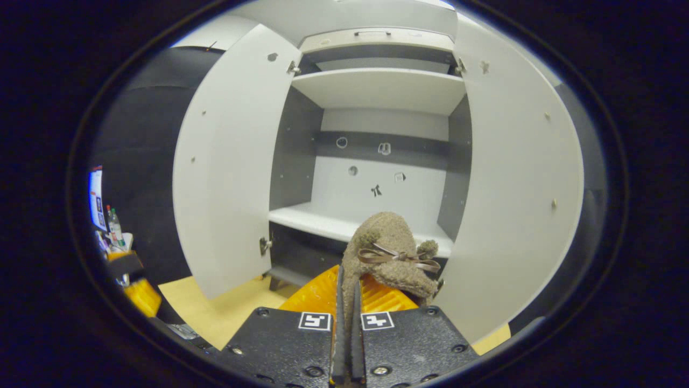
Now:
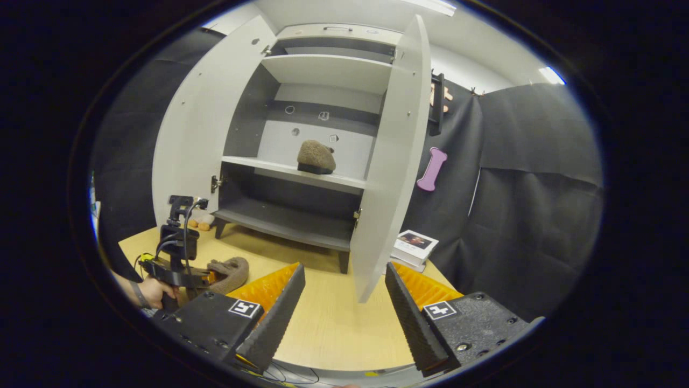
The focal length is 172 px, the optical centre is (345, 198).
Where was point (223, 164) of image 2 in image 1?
[271, 223]
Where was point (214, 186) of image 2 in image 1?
[264, 248]
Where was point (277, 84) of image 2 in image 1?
[319, 110]
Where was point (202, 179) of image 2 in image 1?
[248, 242]
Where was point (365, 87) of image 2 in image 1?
[427, 107]
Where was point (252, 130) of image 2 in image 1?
[301, 172]
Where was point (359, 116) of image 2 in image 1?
[426, 146]
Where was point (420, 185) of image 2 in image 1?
hidden
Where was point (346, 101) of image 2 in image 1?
[408, 127]
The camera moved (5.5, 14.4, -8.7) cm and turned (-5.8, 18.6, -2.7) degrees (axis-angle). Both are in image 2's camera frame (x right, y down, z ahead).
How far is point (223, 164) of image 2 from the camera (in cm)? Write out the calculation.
Match in image 1: (271, 223)
Lens distortion: too large to triangulate
Depth ~ 44.8 cm
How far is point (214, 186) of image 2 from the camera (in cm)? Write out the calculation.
Match in image 1: (264, 248)
Lens distortion: too large to triangulate
Depth ~ 42.4 cm
